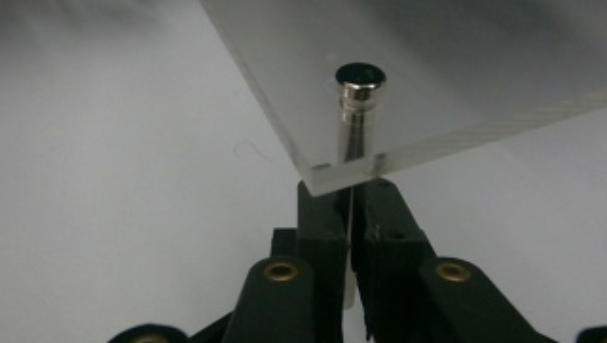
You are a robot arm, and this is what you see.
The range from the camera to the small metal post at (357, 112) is 2.9 inches.
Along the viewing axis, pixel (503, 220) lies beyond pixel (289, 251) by 2.5 inches.
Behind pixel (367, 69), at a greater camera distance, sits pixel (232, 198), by 3.0 inches.
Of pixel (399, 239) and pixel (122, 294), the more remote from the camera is pixel (122, 294).
